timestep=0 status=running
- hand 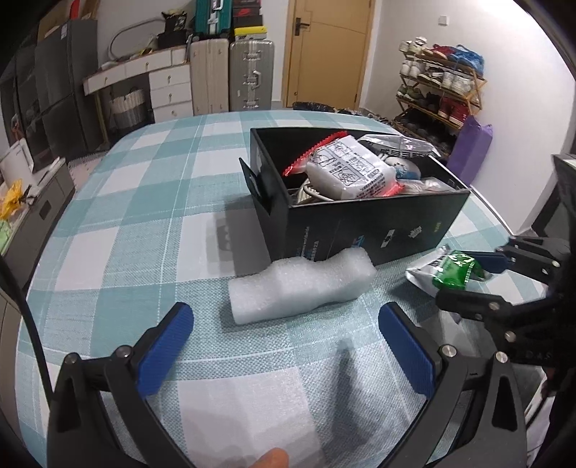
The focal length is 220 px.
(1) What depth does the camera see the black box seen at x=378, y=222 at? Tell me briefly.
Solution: 13.2 cm or so.
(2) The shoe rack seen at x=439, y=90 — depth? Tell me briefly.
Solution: Depth: 92.4 cm.
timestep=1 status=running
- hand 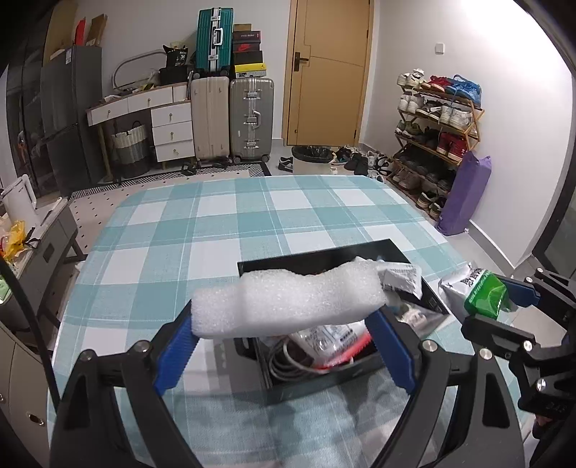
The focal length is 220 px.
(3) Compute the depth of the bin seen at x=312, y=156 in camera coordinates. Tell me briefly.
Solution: Estimated at 115.8 cm.
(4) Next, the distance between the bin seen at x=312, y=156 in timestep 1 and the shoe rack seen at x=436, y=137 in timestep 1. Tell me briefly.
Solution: The distance is about 92.1 cm.
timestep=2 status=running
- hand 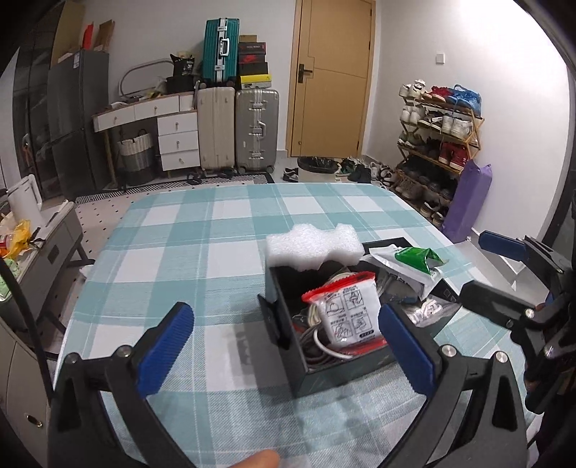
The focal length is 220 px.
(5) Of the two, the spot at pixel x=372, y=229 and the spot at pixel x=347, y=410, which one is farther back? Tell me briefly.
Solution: It's the spot at pixel x=372, y=229.
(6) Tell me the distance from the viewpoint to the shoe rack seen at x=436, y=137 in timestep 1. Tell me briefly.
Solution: Its depth is about 114.7 cm.
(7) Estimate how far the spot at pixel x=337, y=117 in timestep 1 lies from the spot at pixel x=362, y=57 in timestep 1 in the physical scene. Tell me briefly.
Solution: Estimated: 82.2 cm.
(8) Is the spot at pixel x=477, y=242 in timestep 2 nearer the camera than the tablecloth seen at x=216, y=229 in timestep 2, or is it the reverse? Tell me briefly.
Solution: That would be the tablecloth seen at x=216, y=229 in timestep 2.
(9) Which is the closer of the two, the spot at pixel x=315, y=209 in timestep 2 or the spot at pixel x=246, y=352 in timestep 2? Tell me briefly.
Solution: The spot at pixel x=246, y=352 in timestep 2 sits closer.
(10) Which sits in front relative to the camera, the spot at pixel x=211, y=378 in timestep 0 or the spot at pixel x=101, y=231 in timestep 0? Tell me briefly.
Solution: Going with the spot at pixel x=211, y=378 in timestep 0.
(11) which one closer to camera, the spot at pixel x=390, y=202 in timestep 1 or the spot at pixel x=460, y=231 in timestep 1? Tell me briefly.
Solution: The nearer one is the spot at pixel x=390, y=202 in timestep 1.
